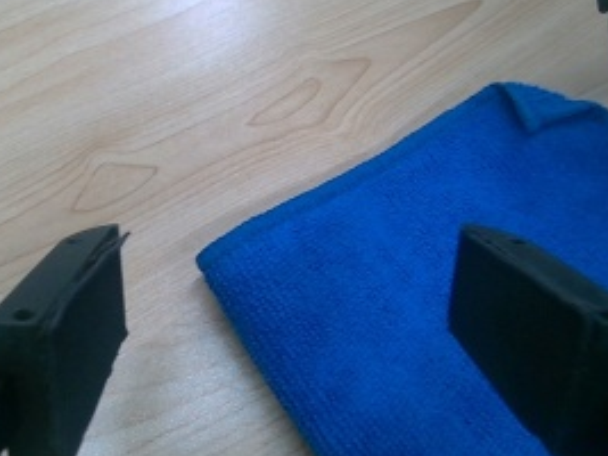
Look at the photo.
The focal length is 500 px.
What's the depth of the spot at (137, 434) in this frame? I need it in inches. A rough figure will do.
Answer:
5 inches
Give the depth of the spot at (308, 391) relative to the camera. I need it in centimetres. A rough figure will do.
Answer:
13 centimetres
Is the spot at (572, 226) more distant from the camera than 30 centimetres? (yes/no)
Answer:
No
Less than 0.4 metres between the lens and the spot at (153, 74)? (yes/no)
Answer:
Yes
